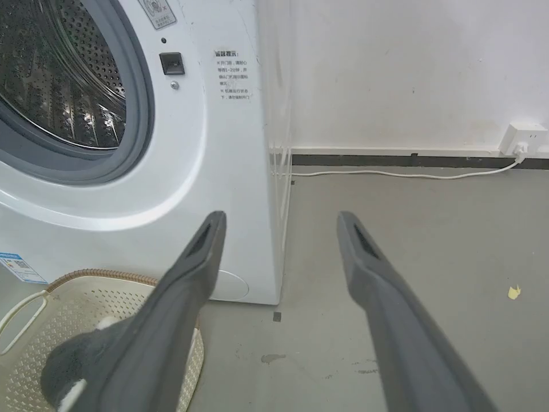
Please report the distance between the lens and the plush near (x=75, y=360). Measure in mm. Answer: 426
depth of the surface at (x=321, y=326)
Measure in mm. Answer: 563
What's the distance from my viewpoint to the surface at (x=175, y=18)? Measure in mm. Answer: 261
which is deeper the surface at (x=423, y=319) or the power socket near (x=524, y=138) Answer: power socket near (x=524, y=138)
